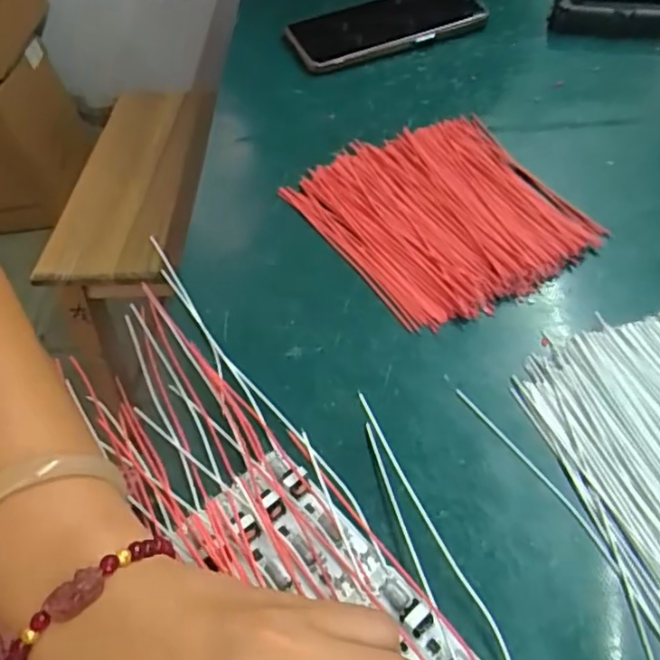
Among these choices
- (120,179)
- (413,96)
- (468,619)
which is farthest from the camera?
(120,179)

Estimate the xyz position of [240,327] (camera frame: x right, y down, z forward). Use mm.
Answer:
(-50, -1, 340)

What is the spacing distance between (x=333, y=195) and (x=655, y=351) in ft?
0.69

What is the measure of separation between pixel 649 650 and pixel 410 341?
170 millimetres

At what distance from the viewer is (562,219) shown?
0.36 meters

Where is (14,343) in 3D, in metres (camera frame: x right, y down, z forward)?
(-0.139, 0.006, 0.269)

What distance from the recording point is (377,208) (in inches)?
15.04

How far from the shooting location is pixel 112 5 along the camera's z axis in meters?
1.37

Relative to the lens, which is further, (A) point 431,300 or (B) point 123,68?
(B) point 123,68

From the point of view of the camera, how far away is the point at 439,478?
11.11 inches

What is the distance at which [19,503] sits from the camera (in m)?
0.21

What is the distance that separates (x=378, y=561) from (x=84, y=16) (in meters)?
1.53

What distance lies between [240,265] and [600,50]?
13.17 inches

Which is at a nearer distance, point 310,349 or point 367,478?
point 367,478

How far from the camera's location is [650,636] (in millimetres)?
235

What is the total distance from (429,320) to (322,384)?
0.230 feet

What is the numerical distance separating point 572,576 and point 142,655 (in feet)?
0.56

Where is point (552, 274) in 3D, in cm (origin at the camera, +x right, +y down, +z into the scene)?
(12.6, -3.2, 34.4)

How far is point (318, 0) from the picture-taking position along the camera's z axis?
0.60 metres

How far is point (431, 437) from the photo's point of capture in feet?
0.97

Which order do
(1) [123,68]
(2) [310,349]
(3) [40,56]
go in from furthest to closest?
(1) [123,68]
(3) [40,56]
(2) [310,349]

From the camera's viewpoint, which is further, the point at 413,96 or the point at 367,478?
the point at 413,96

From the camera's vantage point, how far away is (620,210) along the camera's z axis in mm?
372
